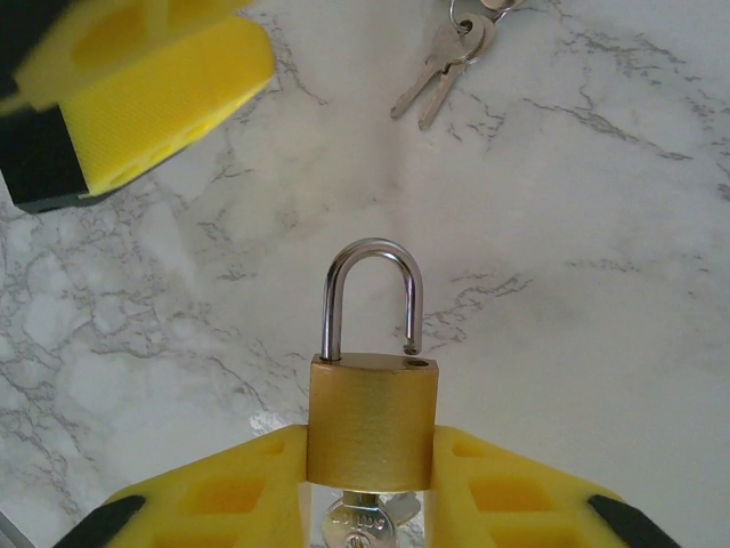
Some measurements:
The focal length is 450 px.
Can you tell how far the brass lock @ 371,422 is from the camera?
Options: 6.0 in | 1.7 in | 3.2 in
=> 3.2 in
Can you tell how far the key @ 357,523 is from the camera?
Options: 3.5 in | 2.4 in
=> 3.5 in
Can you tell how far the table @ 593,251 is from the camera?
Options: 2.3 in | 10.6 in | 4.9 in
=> 4.9 in
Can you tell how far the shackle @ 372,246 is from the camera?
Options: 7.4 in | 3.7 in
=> 3.7 in
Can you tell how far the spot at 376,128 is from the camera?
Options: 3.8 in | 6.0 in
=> 6.0 in
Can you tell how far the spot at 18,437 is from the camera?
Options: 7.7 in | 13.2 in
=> 7.7 in
